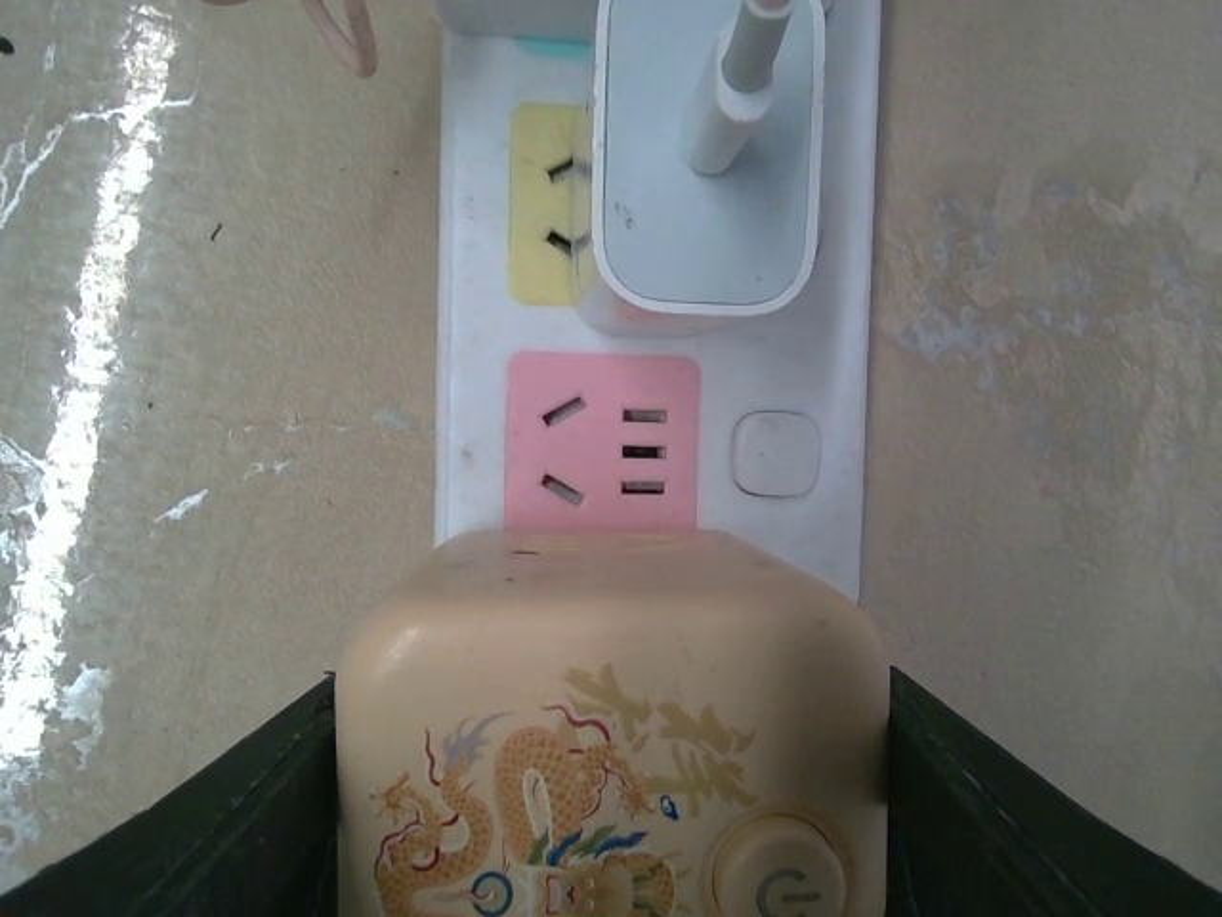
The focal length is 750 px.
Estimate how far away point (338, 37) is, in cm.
15.7
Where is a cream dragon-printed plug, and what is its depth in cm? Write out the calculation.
Pixel: (611, 784)
Edges: (337, 723), (886, 723)
Size in pixels = 886 - 337 = 549 px
Real size ~ 5.9 cm
Distance from the camera = focal length * real size / size in pixels = 750 * 5.9 / 549 = 8.1 cm
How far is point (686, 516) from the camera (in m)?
0.172
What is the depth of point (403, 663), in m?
0.075
